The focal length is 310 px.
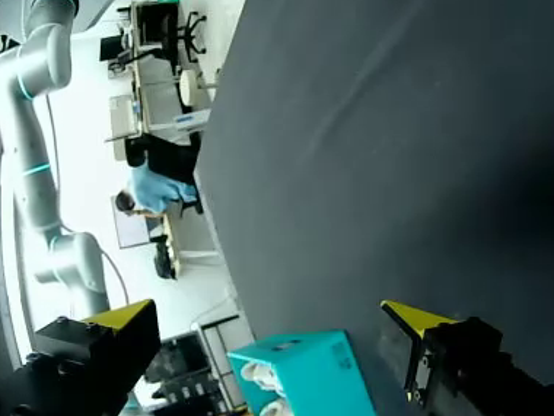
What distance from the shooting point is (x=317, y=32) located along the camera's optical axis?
389mm

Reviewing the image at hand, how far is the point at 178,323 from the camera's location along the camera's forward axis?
293.4 centimetres

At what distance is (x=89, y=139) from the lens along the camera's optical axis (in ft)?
10.814

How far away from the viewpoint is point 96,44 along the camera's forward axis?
12.539 feet

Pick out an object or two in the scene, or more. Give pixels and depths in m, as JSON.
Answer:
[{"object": "shoebox", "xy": [318, 409], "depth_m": 0.418}]

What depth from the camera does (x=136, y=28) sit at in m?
3.373

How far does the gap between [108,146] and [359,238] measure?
3.759 meters

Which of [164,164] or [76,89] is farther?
[76,89]

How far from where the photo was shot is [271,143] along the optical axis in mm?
585

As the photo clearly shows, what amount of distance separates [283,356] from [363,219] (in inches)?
10.24

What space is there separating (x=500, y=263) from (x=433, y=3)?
260 millimetres

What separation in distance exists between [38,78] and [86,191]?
3.173 meters

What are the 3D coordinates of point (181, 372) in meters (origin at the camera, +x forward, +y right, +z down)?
(2.402, -0.843, 1.496)

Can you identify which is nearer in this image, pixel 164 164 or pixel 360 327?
pixel 360 327

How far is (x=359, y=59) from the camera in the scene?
338 mm

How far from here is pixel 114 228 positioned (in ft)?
10.014

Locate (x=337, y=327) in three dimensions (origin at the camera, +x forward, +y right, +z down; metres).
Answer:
(0.513, 0.108, 0.213)

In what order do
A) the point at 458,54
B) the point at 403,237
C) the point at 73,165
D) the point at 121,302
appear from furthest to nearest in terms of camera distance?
the point at 73,165 → the point at 121,302 → the point at 403,237 → the point at 458,54
